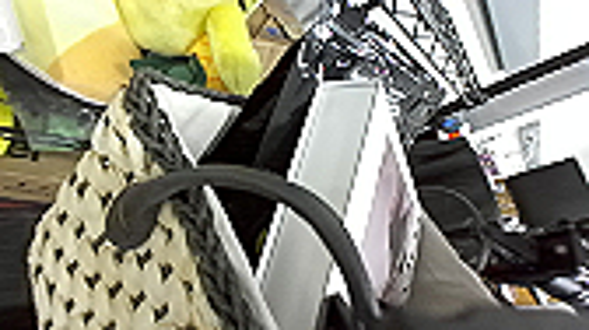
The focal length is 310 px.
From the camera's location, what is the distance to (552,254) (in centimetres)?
35.2

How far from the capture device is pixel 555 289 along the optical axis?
0.355m

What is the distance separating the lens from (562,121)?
5.974 feet

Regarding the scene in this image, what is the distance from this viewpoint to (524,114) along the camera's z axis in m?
1.662

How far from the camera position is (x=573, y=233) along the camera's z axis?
1.133 ft

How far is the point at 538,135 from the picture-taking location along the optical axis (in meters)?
2.018

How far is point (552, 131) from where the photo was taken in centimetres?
199.0

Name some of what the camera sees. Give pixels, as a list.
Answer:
- basket (106,265)
- dark loop handle (254,180)

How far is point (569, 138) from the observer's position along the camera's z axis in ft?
7.071

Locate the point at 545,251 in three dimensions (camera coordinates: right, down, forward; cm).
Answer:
(29.3, 8.9, 35.8)
